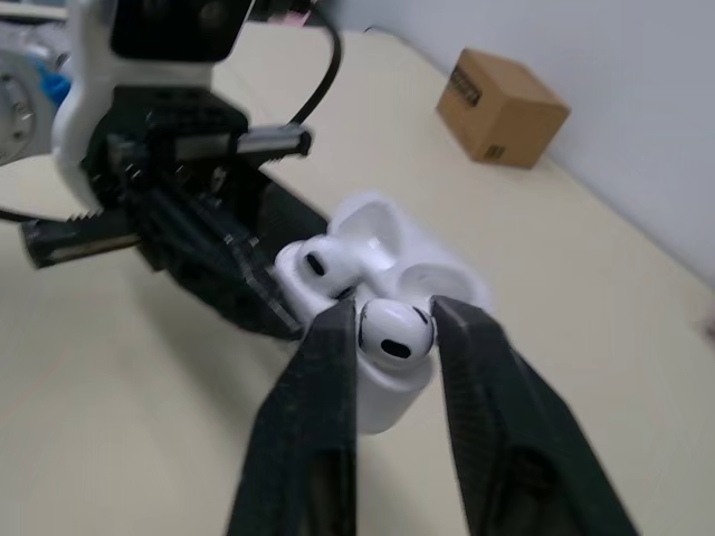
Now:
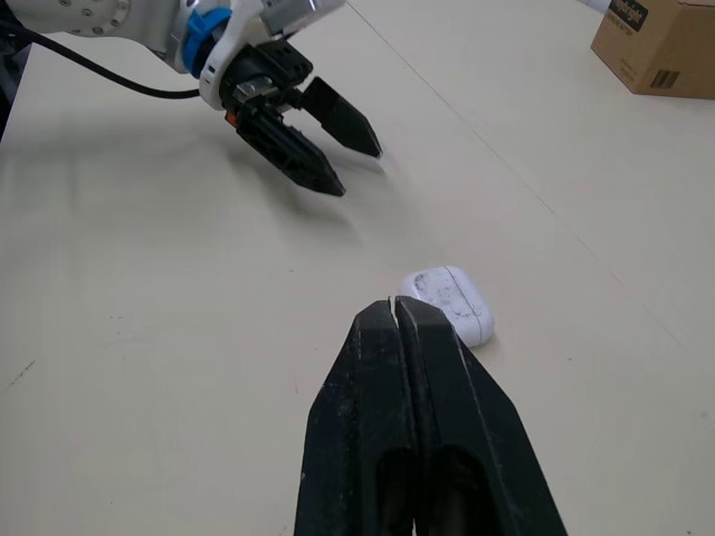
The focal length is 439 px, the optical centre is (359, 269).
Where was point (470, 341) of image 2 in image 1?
hidden
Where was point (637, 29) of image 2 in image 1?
[473, 105]
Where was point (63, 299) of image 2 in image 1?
out of view
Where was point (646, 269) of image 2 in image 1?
hidden
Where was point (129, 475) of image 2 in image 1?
out of view
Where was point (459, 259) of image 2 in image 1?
hidden
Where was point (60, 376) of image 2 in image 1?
out of view
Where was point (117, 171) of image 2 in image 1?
out of view
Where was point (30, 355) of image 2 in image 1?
out of view
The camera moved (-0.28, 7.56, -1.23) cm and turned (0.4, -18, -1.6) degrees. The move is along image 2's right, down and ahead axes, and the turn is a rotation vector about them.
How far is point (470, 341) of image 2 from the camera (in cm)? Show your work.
Same point in image 1: hidden, so can't triangulate
Estimated depth ≈ 23.7 cm
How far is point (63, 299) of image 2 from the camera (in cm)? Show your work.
Same point in image 1: out of view, so can't triangulate
Estimated depth ≈ 25.1 cm
